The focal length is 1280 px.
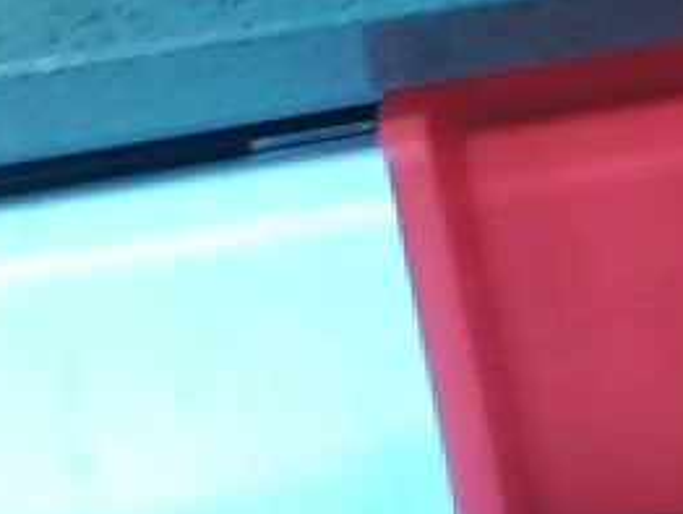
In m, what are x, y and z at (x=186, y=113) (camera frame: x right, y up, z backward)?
(-0.041, 0.038, -0.339)

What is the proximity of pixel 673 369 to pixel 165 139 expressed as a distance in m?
0.164

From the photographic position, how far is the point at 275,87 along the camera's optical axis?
0.332 meters

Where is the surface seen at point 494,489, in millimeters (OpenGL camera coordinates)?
(39, -60, -328)

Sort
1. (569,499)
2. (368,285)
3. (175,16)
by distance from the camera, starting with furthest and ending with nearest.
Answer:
(368,285), (569,499), (175,16)

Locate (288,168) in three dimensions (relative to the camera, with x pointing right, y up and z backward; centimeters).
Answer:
(-1.6, 2.7, -39.4)

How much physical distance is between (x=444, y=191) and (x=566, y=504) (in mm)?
93

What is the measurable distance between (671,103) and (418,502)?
0.140 metres

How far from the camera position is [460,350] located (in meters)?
0.340

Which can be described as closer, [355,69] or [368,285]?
[355,69]

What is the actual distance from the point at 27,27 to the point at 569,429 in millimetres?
180

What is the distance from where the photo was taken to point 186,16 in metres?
0.307

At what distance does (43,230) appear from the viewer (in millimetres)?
393

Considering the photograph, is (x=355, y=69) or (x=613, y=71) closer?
(x=355, y=69)

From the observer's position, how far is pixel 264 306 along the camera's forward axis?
0.381 metres

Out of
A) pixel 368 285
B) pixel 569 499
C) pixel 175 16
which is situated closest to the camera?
pixel 175 16

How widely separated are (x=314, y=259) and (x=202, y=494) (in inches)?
3.02

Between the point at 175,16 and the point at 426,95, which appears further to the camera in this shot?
the point at 426,95

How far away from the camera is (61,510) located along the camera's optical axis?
1.201ft

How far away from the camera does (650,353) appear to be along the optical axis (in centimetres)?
36.5

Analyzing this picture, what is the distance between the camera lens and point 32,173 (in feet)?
1.282

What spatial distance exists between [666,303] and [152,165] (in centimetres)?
15.9

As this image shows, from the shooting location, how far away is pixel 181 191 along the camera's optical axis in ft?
1.294
